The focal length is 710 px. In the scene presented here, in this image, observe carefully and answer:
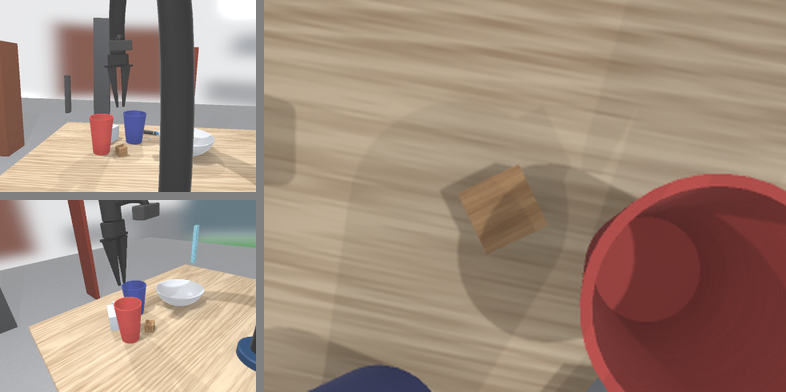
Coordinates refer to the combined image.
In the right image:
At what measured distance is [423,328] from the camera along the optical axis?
0.895 feet

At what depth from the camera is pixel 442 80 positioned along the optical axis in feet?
0.897

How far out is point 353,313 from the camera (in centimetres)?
27.3

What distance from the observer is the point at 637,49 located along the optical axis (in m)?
0.274

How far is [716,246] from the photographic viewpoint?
0.810 ft

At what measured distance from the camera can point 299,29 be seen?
0.273 metres

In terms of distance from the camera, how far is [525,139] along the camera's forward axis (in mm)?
273

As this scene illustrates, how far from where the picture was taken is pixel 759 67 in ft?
0.899

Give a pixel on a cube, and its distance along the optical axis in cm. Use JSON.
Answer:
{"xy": [502, 210], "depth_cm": 24.9}
